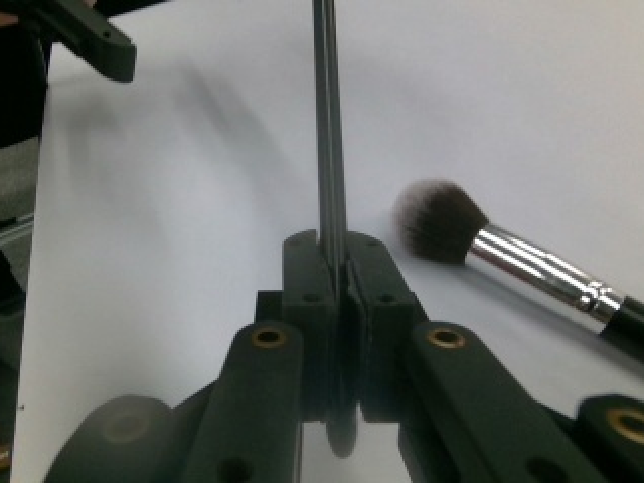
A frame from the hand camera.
Operator: Quick one: the point at (325,371) nearer the lens than the point at (564,170)?
Robot: yep
Operator: Answer this for the image: the point at (186,164) closer to the camera than the point at (166,107)?
Robot: yep
Operator: Of the two, the point at (534,254) and the point at (524,176), which is closest to the camera? Answer in a sentence.
Robot: When the point at (534,254) and the point at (524,176) are compared by distance to the camera, the closer is the point at (534,254).
Operator: How far away from the viewer does the point at (439,429) sit? Tell me briefly.
Robot: The depth of the point at (439,429) is 5.9 centimetres.
